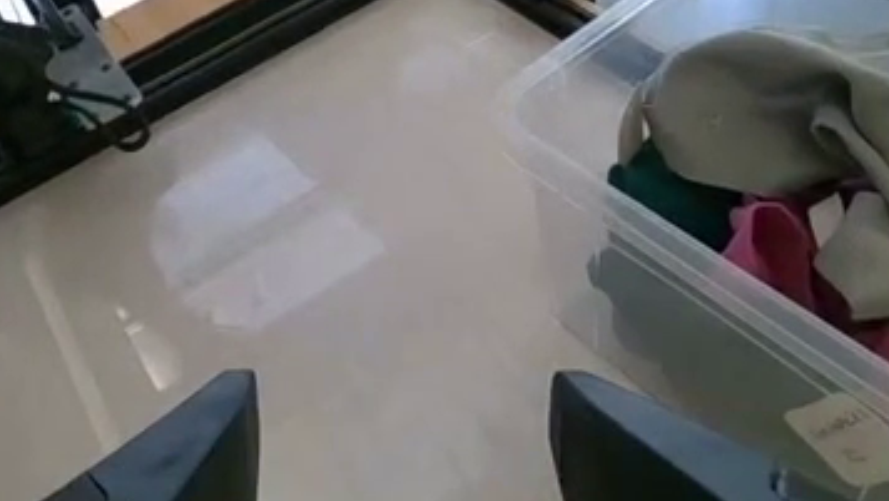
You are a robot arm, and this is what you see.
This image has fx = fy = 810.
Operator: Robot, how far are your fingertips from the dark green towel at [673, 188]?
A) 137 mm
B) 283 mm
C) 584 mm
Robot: B
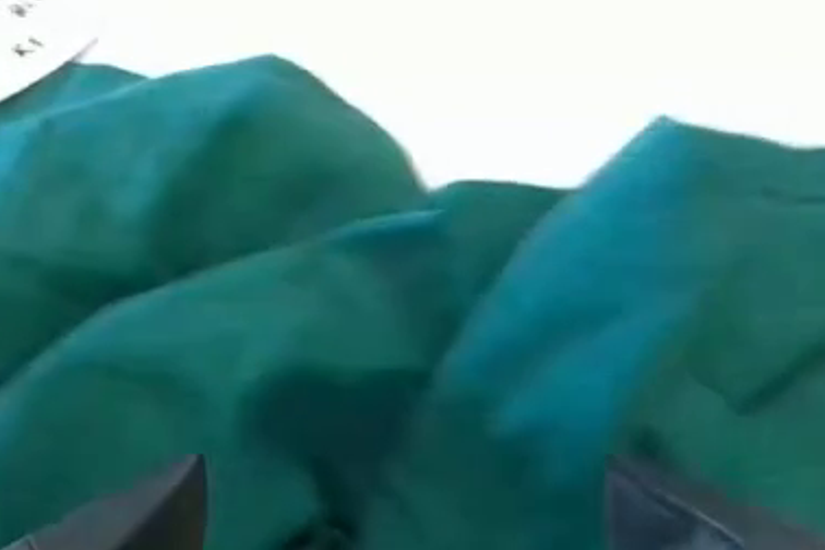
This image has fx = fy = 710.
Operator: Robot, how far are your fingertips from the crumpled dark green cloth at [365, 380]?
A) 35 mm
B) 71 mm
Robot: A
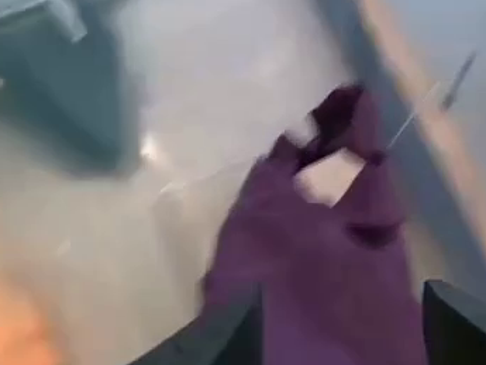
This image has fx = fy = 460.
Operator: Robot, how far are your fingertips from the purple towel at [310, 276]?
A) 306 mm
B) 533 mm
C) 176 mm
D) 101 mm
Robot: D
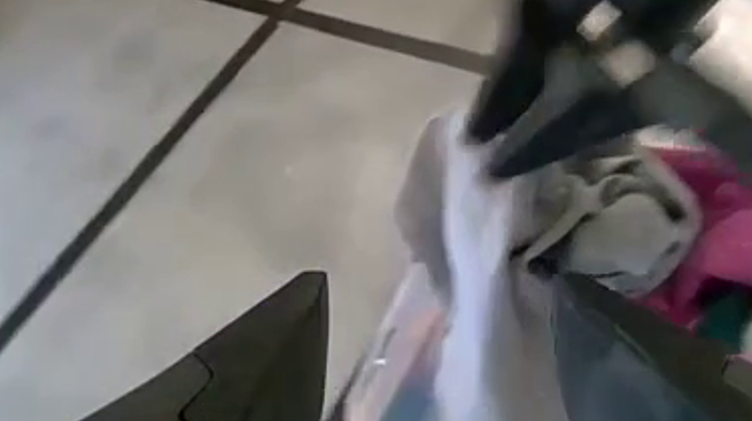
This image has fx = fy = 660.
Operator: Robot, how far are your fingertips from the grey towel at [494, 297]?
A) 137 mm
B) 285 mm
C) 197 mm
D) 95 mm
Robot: C
